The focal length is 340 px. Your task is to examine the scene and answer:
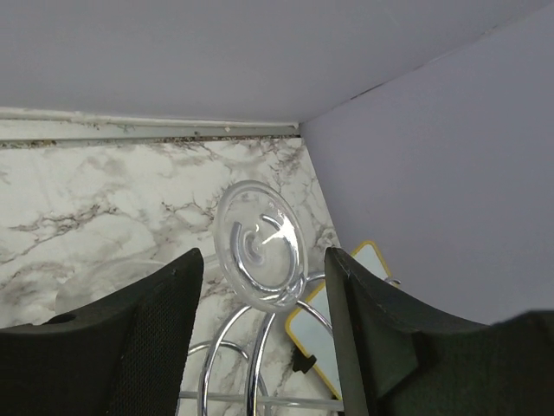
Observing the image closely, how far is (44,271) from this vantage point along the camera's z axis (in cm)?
30.1

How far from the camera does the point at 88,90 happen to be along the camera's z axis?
0.34m

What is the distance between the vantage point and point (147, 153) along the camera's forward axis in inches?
16.91

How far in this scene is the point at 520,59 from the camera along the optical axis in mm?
617

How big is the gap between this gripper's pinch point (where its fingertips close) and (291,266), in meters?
0.04

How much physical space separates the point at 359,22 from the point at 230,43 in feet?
0.54

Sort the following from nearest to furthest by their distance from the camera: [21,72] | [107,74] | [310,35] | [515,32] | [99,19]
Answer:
[99,19] → [21,72] → [107,74] → [310,35] → [515,32]

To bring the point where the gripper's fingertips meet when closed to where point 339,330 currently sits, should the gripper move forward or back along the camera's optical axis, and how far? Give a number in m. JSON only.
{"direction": "back", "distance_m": 0.036}

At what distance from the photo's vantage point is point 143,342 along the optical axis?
81 mm

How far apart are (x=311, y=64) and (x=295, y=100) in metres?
0.15

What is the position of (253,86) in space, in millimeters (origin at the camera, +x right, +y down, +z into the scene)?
(-39, -181, 487)

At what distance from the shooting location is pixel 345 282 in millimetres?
103

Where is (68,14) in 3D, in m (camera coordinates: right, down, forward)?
(-0.145, -0.136, 0.231)

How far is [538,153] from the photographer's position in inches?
24.97

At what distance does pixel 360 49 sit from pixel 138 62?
0.32 m

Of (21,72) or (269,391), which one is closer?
(21,72)

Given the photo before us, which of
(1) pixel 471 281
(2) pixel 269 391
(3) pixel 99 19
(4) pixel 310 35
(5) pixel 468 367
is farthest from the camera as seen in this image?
(1) pixel 471 281

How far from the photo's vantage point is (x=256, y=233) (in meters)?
0.18

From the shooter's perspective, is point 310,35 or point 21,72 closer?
point 21,72

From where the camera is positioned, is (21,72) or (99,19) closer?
(99,19)

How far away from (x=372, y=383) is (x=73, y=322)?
6.6 cm

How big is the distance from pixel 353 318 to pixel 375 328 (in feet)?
0.07

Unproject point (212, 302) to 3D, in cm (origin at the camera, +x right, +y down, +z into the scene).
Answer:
(-9.0, 11.9, 44.9)

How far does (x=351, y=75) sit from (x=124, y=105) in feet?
1.29

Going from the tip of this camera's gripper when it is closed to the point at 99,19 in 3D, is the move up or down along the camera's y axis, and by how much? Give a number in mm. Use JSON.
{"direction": "up", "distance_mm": 160}

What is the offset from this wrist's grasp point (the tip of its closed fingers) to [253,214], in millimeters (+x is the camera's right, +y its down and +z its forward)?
(-7, -17, 30)

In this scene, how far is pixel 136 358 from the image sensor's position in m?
0.08
